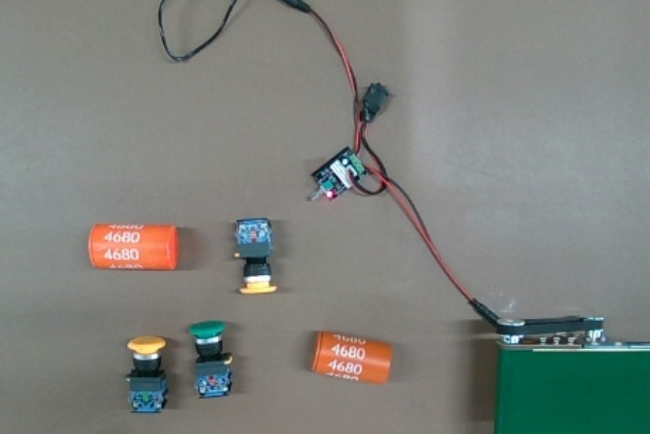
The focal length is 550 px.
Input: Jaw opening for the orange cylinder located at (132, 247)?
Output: 1.8 inches.
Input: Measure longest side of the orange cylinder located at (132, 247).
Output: 3.5 inches.
